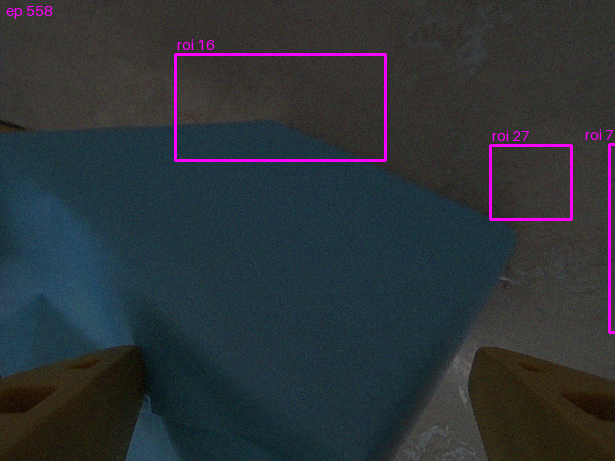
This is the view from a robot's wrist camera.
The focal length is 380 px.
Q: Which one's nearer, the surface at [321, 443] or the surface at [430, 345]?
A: The surface at [321, 443]
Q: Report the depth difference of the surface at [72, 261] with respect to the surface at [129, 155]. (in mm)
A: -31 mm
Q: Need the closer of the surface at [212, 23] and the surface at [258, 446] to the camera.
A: The surface at [258, 446]
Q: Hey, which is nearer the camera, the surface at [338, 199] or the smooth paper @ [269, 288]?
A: The smooth paper @ [269, 288]
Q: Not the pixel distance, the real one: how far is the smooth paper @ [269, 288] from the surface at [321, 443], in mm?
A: 36 mm
